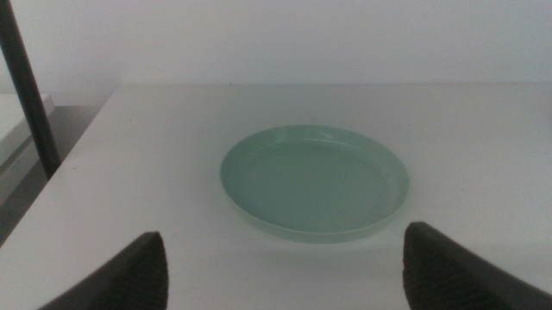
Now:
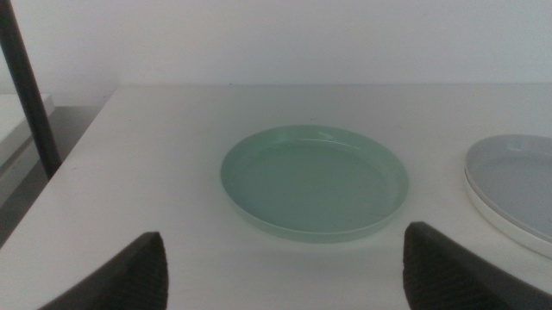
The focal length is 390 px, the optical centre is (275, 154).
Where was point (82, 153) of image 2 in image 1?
[81, 153]
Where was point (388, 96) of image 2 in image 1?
[388, 96]
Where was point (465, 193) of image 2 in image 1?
[466, 193]
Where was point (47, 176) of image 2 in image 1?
[47, 176]
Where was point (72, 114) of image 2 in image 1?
[71, 114]
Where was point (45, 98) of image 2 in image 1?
[44, 98]
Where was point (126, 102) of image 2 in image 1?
[126, 101]
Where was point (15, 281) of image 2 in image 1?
[14, 281]
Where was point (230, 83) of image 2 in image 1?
[230, 83]
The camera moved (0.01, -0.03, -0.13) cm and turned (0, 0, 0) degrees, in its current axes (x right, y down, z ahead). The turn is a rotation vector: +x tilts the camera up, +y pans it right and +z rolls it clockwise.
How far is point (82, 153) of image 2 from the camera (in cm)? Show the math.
In image 1: (81, 153)
Lens distortion: small
Corrected for the turn = (81, 153) rotated by (0, 0, 0) degrees = (81, 153)
Parallax in x = 81 - 82 = -1 px, too small to triangulate
Estimated depth ~ 45.2 cm
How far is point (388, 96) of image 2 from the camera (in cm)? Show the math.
In image 1: (388, 96)
Lens distortion: small
Corrected for the turn = (388, 96) rotated by (0, 0, 0) degrees = (388, 96)
Parallax in x = 388 - 388 = 0 px, too small to triangulate
Estimated depth ~ 60.7 cm
